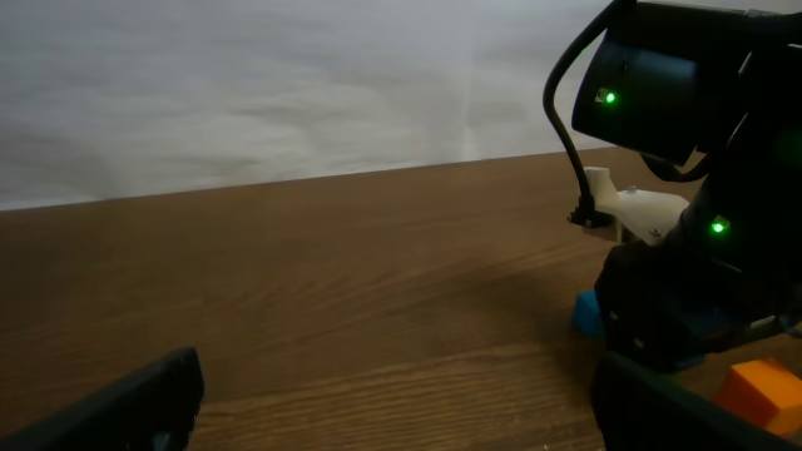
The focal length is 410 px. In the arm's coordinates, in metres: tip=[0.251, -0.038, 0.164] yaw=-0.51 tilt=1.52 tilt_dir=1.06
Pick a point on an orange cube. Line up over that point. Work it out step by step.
Orange cube: at (758, 393)
Spot straight below the gripper: below the image
Error right in the image ~ 0.189 m
Error up in the image ~ 0.090 m
Image right, in the arm's axes = (cos(yaw), sin(yaw)) = (cos(-0.51), sin(-0.51)) = (0.873, -0.488)
Image up, in the arm's axes = (-sin(yaw), cos(yaw)) = (0.488, 0.873)
Move = error right * image right + error up * image up = 0.189 * (0.873, -0.488) + 0.090 * (0.488, 0.873) = (0.209, -0.014) m
New position = tip + move = (0.251, -0.038) + (0.209, -0.014) = (0.460, -0.052) m
Distance to move = sqrt(0.209**2 + (-0.014)**2) = 0.209 m
Lined up already (within 0.02 m)? 0.209 >= 0.02, so no
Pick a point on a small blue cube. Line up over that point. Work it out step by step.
Small blue cube: at (589, 323)
Spot straight below the gripper: below the image
Error right in the image ~ 0.147 m
Error up in the image ~ 0.194 m
Image right, in the arm's axes = (cos(yaw), sin(yaw)) = (cos(-0.51), sin(-0.51)) = (0.873, -0.488)
Image up, in the arm's axes = (-sin(yaw), cos(yaw)) = (0.488, 0.873)
Move = error right * image right + error up * image up = 0.147 * (0.873, -0.488) + 0.194 * (0.488, 0.873) = (0.223, 0.098) m
New position = tip + move = (0.251, -0.038) + (0.223, 0.098) = (0.474, 0.060) m
Distance to move = sqrt(0.223**2 + 0.098**2) = 0.244 m
Lined up already (within 0.02 m)? 0.244 >= 0.02, so no
